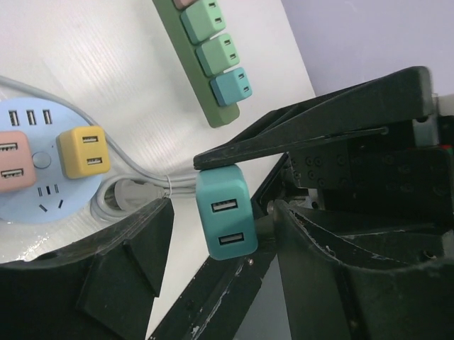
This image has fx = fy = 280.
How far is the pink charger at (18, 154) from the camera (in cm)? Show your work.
Real size: about 4.0 cm
Opposite edges: (18, 131), (18, 189)
Size in pixels = 189 - 131 = 58 px
Depth = focal length * real size / size in pixels = 280 * 4.0 / 58 = 19.3 cm
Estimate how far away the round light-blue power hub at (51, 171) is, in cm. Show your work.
Real size: about 10.5 cm
Opposite edges: (51, 101), (51, 221)
Size in pixels = 221 - 101 = 120 px
Depth = focal length * real size / size in pixels = 280 * 10.5 / 120 = 24.5 cm
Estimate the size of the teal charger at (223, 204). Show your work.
Real size: about 4.7 cm
Opposite edges: (216, 168), (235, 256)
Size in pixels = sqrt((235 - 216)^2 + (256 - 168)^2) = 90 px
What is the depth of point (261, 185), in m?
0.505
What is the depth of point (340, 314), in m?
0.059
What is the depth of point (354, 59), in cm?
63.4
